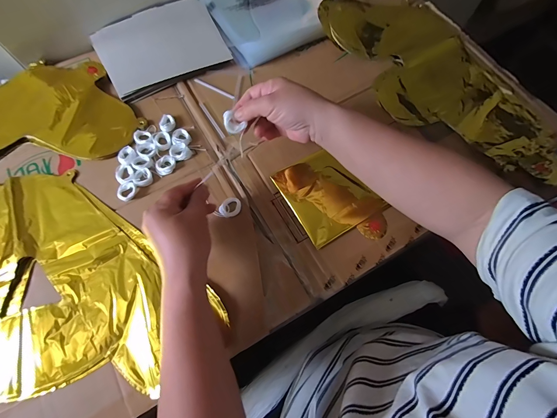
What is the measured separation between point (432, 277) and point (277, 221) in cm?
40.5

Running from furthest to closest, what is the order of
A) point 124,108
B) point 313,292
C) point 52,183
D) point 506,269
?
1. point 124,108
2. point 52,183
3. point 313,292
4. point 506,269

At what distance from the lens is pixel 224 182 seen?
1.404ft

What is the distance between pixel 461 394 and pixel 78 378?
40.4 cm

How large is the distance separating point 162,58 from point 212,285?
0.412 m

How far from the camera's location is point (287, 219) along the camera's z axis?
1.348 feet

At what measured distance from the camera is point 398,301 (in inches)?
21.11

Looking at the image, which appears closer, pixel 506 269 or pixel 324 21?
pixel 506 269

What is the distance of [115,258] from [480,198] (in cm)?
43.8

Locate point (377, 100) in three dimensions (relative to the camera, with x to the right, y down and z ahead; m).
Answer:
(0.168, -0.185, 0.484)

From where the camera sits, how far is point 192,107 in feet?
1.572

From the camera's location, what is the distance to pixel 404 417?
25.2 centimetres

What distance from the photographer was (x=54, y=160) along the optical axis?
44.0 centimetres

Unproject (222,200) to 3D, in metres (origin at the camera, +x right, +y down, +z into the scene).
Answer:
(-0.081, -0.012, 0.414)

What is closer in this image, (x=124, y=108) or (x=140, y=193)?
(x=140, y=193)

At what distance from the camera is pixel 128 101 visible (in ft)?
1.558

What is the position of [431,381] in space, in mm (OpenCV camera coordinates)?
(140, 158, 262)

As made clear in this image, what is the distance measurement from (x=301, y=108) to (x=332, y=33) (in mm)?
279

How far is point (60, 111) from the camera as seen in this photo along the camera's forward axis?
470 millimetres

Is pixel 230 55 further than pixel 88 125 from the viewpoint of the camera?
Yes

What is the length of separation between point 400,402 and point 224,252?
0.834 feet

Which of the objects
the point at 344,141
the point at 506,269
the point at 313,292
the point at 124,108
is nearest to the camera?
the point at 506,269

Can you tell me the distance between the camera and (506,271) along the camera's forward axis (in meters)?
0.261
